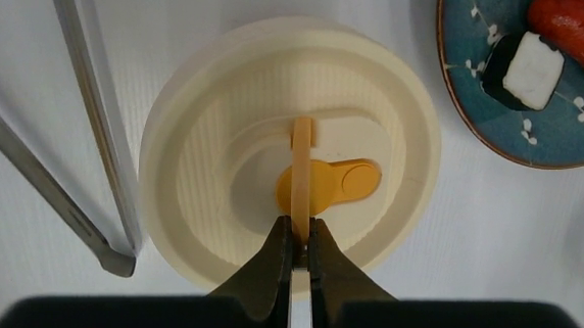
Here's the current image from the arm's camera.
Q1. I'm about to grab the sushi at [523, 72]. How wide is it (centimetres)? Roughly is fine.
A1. around 5 cm

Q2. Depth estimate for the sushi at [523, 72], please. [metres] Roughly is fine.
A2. around 0.24 m

